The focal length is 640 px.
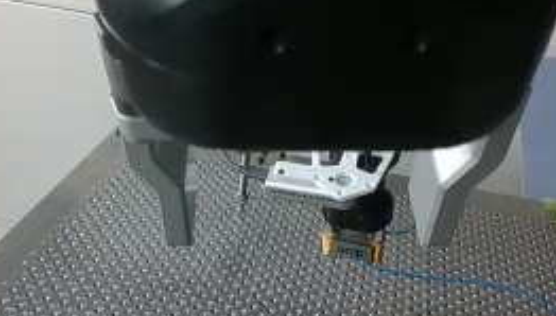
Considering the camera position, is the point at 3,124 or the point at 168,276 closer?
the point at 168,276

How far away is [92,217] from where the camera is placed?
84.0 cm

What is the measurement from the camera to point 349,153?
1.867 feet

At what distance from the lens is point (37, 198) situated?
1833mm

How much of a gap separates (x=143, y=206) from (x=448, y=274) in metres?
0.41

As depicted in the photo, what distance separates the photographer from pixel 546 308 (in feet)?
2.56

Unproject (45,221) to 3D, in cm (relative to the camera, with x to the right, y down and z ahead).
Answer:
(-29.9, 8.2, 81.9)

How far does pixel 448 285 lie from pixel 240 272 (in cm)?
25.9

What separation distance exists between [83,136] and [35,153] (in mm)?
164

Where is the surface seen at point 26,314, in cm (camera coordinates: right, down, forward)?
(-26.7, 16.7, 67.0)

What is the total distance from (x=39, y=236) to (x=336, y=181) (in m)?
0.43

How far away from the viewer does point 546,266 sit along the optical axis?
86.1cm

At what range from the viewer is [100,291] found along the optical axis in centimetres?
71.5

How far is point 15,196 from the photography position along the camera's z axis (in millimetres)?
1837

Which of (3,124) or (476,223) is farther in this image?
(3,124)

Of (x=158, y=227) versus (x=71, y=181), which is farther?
(x=71, y=181)

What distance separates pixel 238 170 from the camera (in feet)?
3.20

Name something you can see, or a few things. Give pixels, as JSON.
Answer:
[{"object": "blue cable", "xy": [459, 281]}]
